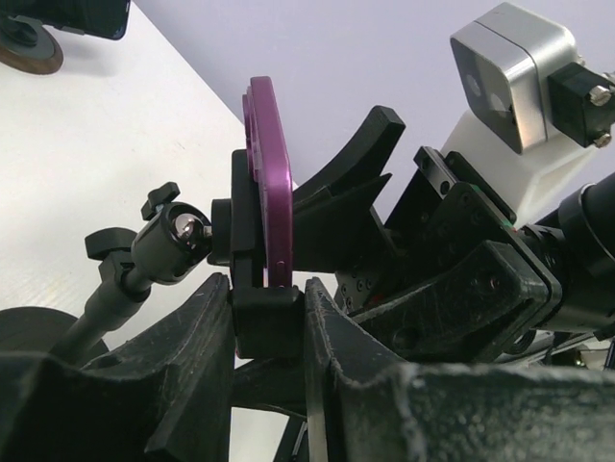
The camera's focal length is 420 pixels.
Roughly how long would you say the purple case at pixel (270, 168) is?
Around 73 millimetres long.
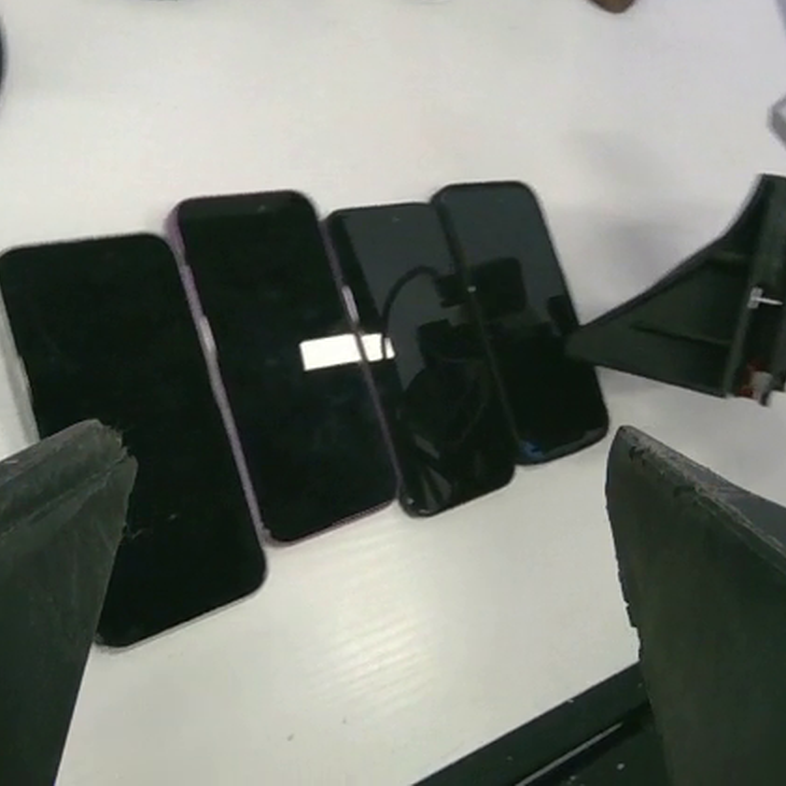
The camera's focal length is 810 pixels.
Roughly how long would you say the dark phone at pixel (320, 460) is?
Around 144 millimetres long.
